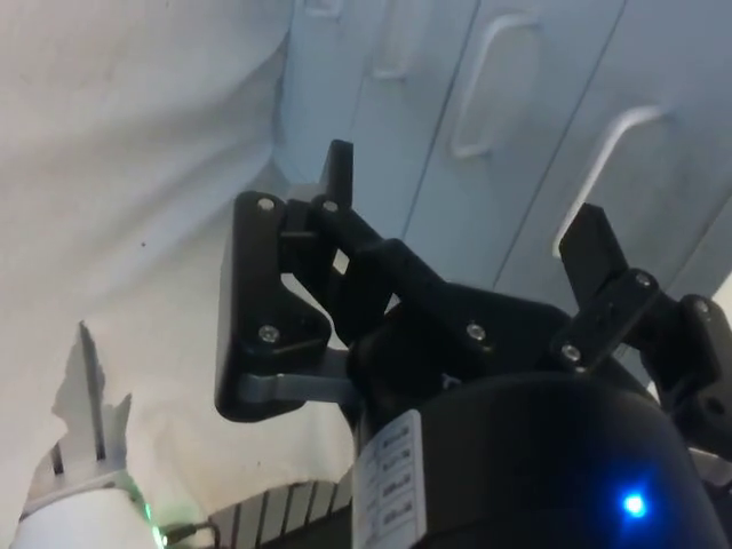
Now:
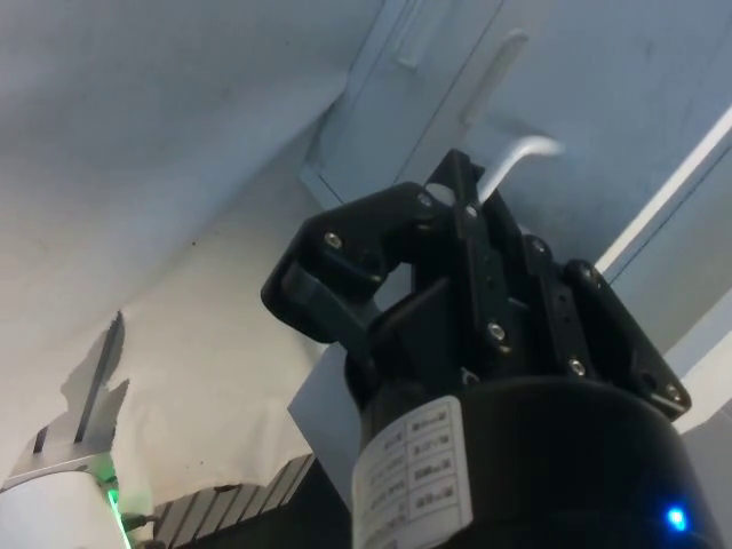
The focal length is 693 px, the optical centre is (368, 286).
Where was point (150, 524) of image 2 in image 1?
[205, 531]
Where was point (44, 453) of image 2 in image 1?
[66, 473]
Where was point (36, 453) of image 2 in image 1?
[58, 473]
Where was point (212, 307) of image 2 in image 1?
[198, 309]
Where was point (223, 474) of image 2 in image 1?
[288, 472]
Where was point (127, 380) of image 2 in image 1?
[129, 394]
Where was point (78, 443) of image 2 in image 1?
[101, 459]
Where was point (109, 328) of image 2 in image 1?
[79, 342]
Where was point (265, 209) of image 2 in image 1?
[219, 197]
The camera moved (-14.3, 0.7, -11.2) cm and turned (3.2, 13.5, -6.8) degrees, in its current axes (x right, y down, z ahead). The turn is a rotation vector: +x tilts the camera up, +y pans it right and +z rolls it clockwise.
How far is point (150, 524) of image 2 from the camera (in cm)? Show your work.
Match in image 1: (205, 531)
Lens distortion: small
Without the rotation = (205, 531) rotated by (-3.2, -13.5, 6.8) degrees = (-22, 568)
Disparity in x = -22 - 150 = -172 px
Pixels from centre = -22 - 368 = -390 px
Depth = (focal length × move right - pixels from centre × move ahead) / disparity = (693 × (-14.3) - (-390) × (-11.2)) / (-172) = (-9909.9 - 4368) / (-172) = -14277.9 / (-172) = 83.0 cm
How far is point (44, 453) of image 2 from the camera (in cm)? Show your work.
Match in image 1: (66, 473)
Lens distortion: small
Without the rotation = (66, 473) rotated by (-3.2, -13.5, 6.8) degrees = (-190, 493)
Disparity in x = -190 - 44 = -234 px
Pixels from centre = -190 - 368 = -558 px
Depth = (focal length × move right - pixels from centre × move ahead) / disparity = (693 × (-14.3) - (-558) × (-11.2)) / (-234) = (-9909.9 - 6249.6) / (-234) = -16159.5 / (-234) = 69.1 cm
